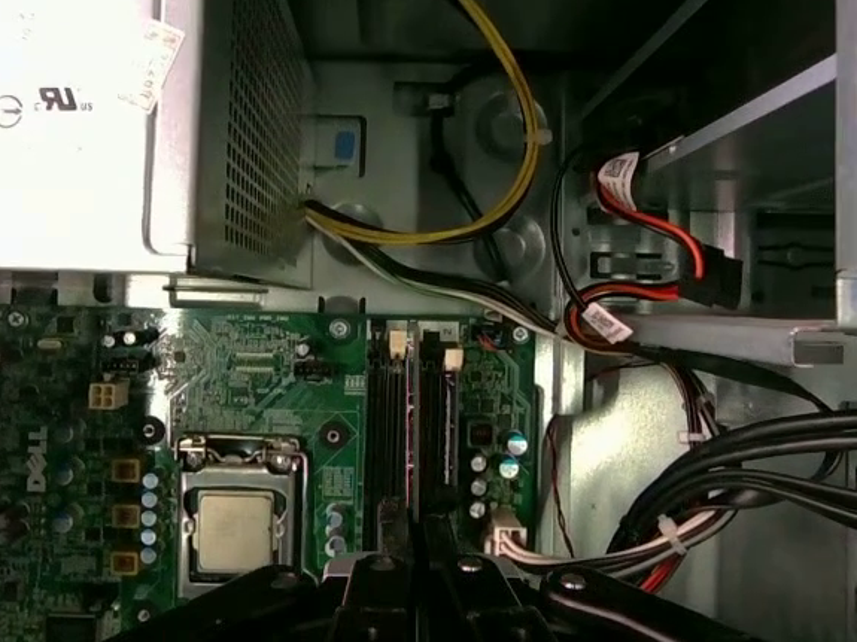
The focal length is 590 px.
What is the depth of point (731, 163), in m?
0.164
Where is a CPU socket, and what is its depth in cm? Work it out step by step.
Location: (242, 511)
Endpoints: (180, 516), (305, 514)
Span in pixels = sqrt((305 - 180)^2 + (516 - 514)^2) = 125 px
True span ≈ 4.9 cm
Distance from the camera = focal length * true span / span in pixels = 590 * 4.9 / 125 = 23.1 cm
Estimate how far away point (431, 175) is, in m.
0.250
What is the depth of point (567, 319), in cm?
21.4
